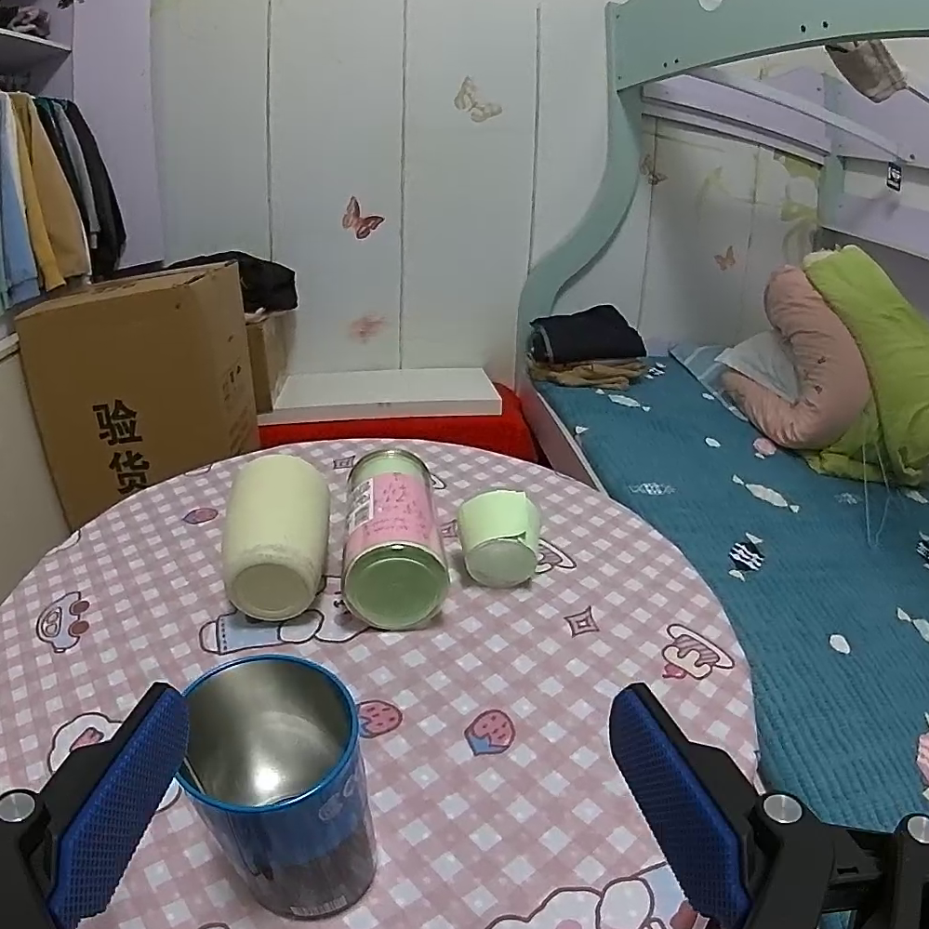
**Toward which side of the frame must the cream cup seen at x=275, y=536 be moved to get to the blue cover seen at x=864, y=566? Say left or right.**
right

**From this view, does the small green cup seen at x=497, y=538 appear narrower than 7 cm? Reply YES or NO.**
YES

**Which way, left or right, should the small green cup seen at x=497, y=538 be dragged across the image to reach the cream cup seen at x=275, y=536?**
left

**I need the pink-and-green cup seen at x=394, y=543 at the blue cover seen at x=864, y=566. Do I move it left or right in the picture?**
right

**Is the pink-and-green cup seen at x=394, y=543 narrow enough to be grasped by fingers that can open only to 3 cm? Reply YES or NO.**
NO

